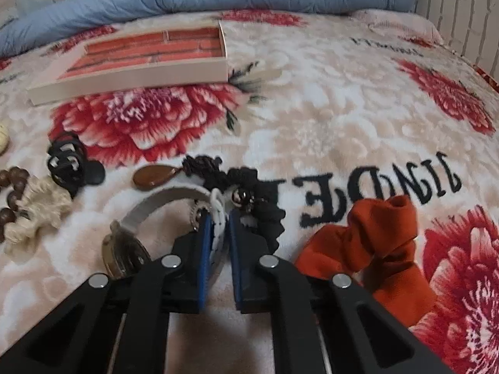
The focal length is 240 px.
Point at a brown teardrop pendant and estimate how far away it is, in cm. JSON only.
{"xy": [148, 177], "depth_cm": 18.9}
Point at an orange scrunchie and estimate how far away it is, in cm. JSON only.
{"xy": [377, 240], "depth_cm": 9.4}
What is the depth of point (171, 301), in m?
0.062
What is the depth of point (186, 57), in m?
0.384
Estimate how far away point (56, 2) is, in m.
0.924
